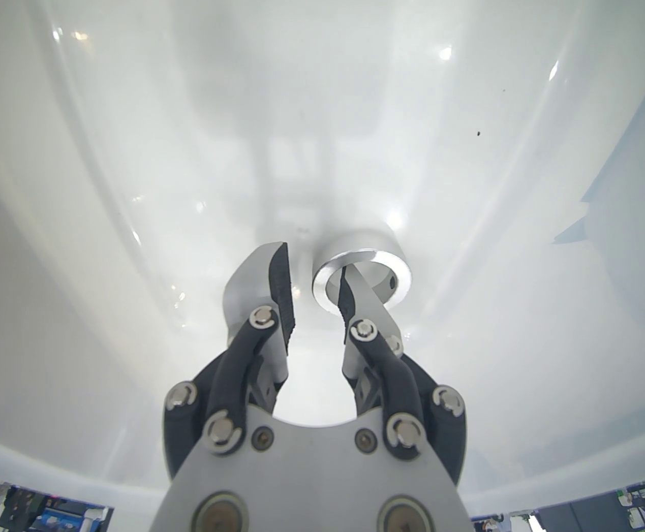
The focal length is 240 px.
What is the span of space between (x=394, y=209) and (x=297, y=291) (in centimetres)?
6.9

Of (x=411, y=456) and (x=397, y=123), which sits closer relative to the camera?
(x=411, y=456)

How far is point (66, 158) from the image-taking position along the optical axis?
90mm

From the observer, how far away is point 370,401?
0.245 feet

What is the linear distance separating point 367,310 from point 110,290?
0.508ft

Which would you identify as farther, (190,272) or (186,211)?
(190,272)

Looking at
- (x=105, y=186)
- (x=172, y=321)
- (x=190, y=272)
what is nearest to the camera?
(x=105, y=186)

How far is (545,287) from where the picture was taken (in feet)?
0.47

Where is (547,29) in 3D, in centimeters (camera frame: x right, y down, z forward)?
(7.1, -7.5, 6.8)

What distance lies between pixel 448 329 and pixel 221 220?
15.5 cm

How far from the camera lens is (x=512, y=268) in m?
0.13

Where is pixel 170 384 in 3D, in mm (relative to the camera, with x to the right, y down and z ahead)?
(-148, 116, 223)

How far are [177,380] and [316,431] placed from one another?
0.22 meters

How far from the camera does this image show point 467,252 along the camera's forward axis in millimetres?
124

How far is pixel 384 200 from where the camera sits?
106 millimetres

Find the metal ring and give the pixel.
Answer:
(363, 251)

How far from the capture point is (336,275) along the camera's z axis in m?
0.13

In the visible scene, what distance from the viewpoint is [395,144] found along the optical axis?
3.59 inches
